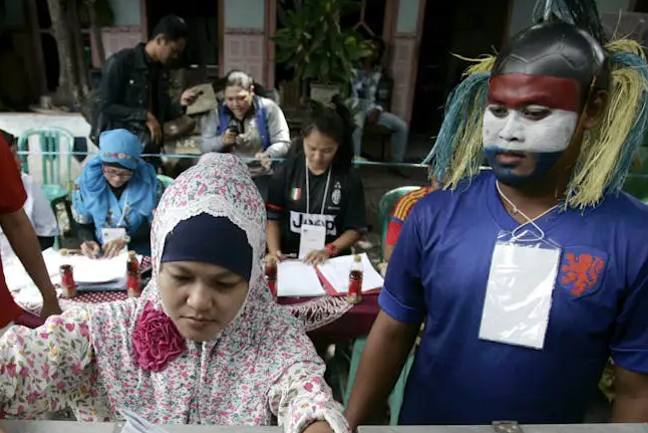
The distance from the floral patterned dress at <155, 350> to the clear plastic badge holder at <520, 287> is 57 cm.
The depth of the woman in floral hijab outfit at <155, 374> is 107 cm.
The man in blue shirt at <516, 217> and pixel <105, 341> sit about 68 cm from each other.
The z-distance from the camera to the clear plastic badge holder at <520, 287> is 109 cm.
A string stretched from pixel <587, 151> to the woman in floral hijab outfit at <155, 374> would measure 77 cm.
